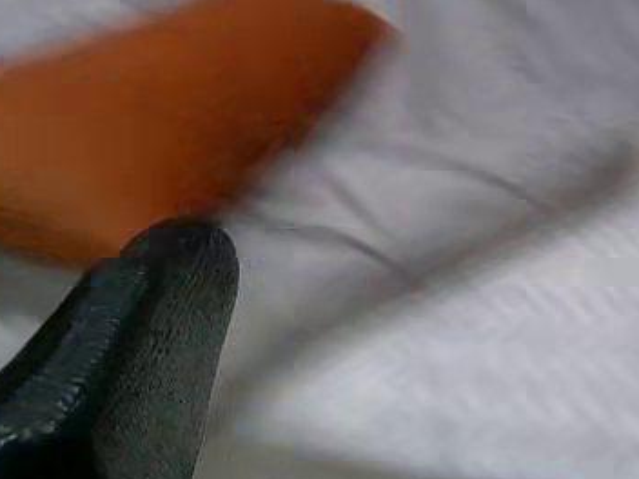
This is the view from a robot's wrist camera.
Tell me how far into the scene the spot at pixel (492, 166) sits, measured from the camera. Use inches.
21.1

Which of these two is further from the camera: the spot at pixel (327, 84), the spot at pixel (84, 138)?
spot at pixel (327, 84)

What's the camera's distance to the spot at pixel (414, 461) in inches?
17.2

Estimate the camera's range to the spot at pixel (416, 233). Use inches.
19.4

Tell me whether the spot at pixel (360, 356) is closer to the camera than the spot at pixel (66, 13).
yes

